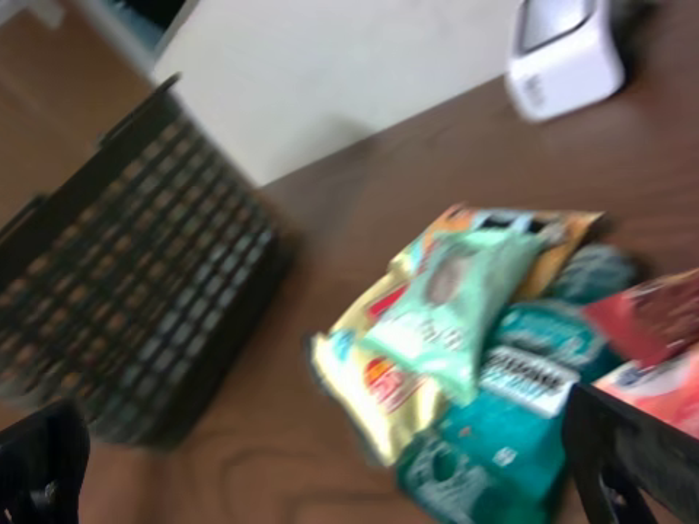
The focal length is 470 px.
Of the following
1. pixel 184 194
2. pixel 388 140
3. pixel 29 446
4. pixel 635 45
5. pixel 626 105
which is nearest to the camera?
pixel 29 446

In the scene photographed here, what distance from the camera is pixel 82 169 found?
0.466 metres

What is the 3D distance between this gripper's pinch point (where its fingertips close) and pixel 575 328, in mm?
196

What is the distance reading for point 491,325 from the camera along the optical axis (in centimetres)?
28.7

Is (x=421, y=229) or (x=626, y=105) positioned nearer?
(x=626, y=105)

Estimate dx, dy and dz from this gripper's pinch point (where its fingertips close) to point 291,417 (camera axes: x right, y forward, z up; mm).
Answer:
(-44, 321, -103)

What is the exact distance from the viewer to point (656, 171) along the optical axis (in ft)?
1.108

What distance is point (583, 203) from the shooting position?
14.23 inches

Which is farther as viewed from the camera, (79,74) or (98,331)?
(79,74)

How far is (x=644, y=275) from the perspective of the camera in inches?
11.31

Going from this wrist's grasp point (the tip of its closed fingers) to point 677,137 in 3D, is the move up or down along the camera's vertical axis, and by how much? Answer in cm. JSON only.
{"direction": "up", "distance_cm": 12.1}

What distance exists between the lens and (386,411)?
294mm

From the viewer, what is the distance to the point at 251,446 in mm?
424

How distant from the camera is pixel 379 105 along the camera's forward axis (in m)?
0.762

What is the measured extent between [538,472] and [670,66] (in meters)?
0.363

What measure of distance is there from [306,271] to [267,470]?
272 mm

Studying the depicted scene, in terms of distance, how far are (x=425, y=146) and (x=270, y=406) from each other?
384 mm

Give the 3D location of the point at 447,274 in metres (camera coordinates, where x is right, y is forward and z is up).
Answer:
(0.062, 0.306, -0.008)

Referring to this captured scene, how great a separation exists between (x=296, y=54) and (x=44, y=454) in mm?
782

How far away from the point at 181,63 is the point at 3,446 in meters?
0.991

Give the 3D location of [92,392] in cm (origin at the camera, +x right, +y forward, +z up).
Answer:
(-26.1, 46.0, -13.3)

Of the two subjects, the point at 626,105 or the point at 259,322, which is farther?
the point at 259,322

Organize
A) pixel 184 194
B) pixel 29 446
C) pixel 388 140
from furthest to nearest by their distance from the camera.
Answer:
pixel 388 140 > pixel 184 194 > pixel 29 446

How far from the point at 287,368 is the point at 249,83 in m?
0.603

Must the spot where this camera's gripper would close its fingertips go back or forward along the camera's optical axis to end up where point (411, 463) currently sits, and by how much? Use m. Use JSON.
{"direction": "forward", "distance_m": 0.168}

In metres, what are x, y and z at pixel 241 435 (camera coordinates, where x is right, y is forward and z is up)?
(-0.104, 0.446, -0.167)

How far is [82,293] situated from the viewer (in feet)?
1.504
